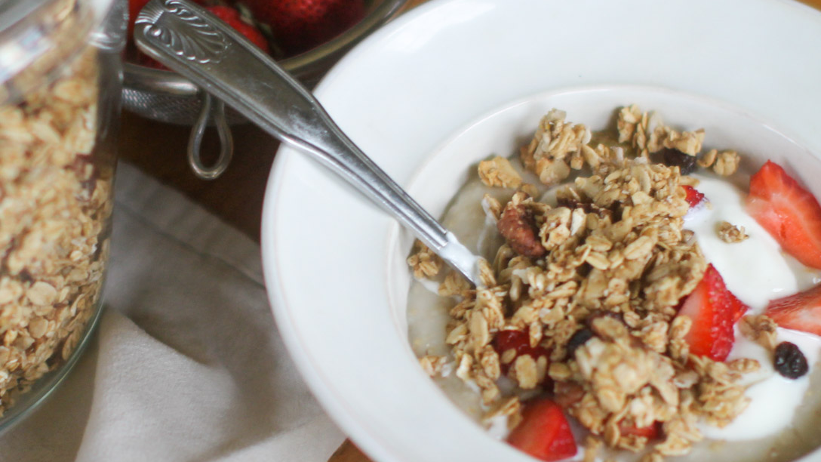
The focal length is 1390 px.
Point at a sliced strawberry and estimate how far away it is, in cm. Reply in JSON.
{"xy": [712, 316], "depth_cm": 38.7}
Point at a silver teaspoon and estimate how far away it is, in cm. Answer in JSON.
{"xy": [281, 109], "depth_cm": 40.0}
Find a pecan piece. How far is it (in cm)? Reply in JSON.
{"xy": [521, 230], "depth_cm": 40.4}
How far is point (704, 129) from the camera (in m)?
0.434
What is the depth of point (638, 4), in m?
0.434
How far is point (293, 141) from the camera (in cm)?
39.4
